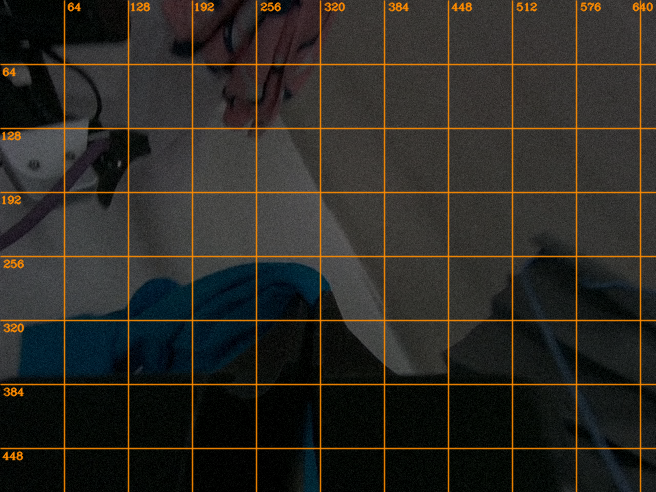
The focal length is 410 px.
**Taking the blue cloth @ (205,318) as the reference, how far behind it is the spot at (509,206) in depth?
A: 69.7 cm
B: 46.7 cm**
B

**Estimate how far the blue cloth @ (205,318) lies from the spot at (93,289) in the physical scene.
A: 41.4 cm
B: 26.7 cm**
A

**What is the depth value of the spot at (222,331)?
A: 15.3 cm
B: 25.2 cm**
A

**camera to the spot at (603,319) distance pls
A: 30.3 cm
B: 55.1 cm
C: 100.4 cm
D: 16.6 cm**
A

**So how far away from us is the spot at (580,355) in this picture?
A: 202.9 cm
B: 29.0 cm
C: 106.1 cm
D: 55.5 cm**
B

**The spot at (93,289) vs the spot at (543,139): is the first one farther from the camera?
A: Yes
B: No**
B

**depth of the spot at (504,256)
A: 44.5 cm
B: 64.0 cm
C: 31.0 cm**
B

